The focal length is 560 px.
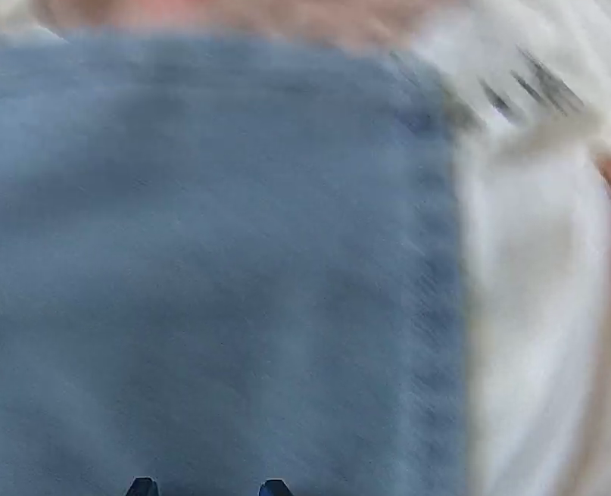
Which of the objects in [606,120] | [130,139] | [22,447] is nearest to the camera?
[22,447]

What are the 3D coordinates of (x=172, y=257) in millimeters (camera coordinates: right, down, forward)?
(-44, 2, 183)

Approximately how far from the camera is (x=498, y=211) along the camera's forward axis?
0.205 meters

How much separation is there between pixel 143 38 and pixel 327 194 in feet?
0.317

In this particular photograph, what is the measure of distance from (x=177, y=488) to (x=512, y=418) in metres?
0.115

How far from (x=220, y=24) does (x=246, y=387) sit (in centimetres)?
14.3

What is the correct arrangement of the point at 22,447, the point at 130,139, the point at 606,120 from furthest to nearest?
the point at 606,120
the point at 130,139
the point at 22,447

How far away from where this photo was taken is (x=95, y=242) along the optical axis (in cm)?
18.0

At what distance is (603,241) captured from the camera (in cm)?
20.3

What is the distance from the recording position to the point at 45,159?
0.611 feet

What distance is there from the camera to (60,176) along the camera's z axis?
0.185 meters

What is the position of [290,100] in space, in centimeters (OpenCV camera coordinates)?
(-0.5, -5.6, 20.8)

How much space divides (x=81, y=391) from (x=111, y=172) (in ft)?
0.250

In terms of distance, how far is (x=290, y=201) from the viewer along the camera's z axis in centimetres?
19.5

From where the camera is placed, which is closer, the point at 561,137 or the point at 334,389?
the point at 334,389

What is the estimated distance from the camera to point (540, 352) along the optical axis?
0.614 ft

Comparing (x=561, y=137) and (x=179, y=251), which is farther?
(x=561, y=137)

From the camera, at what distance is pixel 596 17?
0.248 m

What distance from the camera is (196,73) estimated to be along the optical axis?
8.10 inches

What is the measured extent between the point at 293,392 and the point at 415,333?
0.046 m

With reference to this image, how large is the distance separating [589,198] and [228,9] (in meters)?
0.164

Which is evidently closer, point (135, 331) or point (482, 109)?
point (135, 331)

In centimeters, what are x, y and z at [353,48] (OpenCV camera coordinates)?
(2.1, -8.1, 21.9)
